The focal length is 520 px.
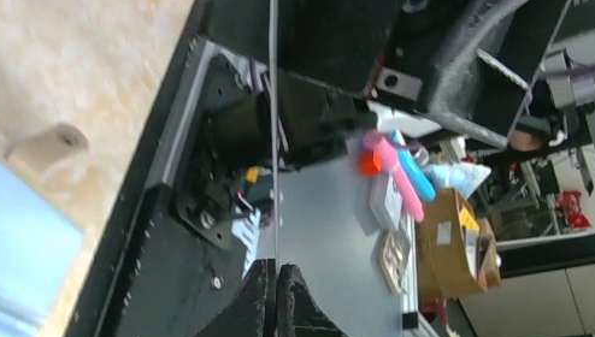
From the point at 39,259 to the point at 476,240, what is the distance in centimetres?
328.5

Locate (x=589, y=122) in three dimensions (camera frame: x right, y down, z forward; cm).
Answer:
(51.5, -8.0, 94.7)

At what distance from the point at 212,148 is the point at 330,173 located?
0.907ft

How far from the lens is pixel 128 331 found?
33.3 centimetres

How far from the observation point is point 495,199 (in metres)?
6.31

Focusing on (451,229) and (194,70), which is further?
(451,229)

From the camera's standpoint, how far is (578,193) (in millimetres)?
5718

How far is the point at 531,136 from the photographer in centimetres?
147.5

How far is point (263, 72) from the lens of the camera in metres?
0.54

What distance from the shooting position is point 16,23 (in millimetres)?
327

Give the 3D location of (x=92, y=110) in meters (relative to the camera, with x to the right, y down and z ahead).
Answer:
(-0.145, -0.041, 0.365)

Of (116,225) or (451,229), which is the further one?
(451,229)

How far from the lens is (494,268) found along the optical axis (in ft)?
11.74

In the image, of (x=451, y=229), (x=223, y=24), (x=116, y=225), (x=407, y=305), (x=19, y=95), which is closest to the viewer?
(x=223, y=24)

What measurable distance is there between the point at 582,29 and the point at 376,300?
523 millimetres

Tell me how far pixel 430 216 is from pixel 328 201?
2.61 m

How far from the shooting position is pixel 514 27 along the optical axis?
0.672ft

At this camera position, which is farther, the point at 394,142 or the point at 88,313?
the point at 394,142

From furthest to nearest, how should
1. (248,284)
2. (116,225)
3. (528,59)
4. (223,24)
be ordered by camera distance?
(116,225)
(528,59)
(223,24)
(248,284)

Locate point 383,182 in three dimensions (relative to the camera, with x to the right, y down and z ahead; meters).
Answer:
(0.134, 0.023, 0.828)

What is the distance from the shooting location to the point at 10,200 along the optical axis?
10.49 inches

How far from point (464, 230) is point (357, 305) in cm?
260.7

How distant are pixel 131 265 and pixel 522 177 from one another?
6413mm
